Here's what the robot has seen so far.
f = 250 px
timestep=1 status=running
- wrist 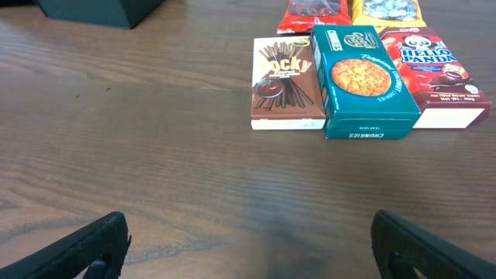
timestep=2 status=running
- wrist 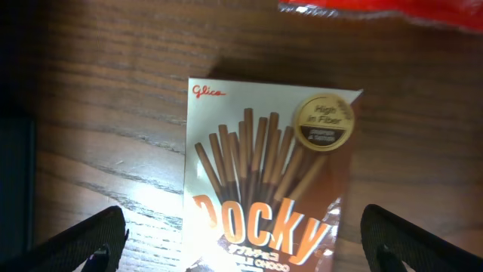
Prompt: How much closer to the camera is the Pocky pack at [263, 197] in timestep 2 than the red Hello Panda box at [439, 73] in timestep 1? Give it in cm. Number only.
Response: 14.5

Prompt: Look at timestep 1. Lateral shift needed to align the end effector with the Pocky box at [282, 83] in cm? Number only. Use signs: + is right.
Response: 4.0

